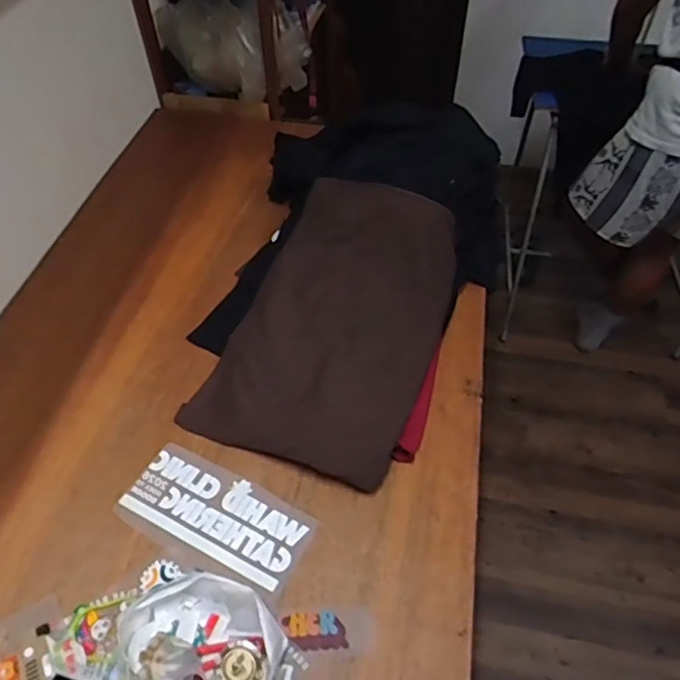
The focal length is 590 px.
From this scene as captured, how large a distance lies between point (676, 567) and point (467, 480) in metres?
1.085

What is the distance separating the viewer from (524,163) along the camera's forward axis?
225.2cm

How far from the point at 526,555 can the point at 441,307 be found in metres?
0.932

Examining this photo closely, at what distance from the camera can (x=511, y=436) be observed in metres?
1.857

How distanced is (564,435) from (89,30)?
5.547 ft

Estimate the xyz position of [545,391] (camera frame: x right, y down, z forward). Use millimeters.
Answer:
(690, 172, 1967)

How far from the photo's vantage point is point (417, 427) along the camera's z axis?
0.956 meters

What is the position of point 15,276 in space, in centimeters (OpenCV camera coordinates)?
(-61.3, -11.9, 110.9)

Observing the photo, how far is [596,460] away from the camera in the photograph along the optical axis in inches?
71.82

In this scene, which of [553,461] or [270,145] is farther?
[553,461]

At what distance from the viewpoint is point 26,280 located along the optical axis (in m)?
1.150

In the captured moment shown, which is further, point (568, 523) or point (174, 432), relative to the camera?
point (568, 523)

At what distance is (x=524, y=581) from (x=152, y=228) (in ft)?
4.295

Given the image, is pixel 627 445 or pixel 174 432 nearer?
pixel 174 432

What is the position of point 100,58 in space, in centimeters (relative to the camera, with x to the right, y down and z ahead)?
(-54.3, -63.9, 133.3)

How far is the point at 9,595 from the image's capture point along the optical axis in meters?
0.787

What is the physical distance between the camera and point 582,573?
160.5cm

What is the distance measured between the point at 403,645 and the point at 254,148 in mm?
1150

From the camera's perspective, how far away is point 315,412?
0.946 metres

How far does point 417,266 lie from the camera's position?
3.353 feet

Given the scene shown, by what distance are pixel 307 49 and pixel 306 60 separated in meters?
0.027

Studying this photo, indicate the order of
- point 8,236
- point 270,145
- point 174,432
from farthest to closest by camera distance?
point 270,145, point 8,236, point 174,432

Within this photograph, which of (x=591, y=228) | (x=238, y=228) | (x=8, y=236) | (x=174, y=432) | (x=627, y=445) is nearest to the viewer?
(x=174, y=432)
